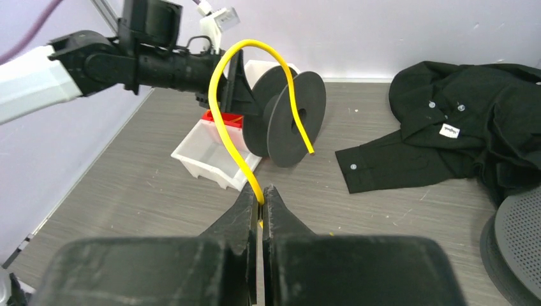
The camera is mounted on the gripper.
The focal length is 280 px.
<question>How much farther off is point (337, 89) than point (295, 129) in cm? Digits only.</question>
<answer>17.5</answer>
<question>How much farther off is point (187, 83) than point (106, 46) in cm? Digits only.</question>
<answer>8.1</answer>
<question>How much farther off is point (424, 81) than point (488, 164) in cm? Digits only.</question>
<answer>16.9</answer>
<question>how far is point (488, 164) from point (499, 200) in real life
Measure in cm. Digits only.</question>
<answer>6.0</answer>
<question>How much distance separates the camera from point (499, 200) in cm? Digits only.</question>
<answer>43.7</answer>
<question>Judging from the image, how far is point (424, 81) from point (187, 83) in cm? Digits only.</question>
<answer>51.6</answer>
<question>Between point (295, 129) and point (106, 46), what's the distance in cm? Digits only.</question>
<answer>34.8</answer>
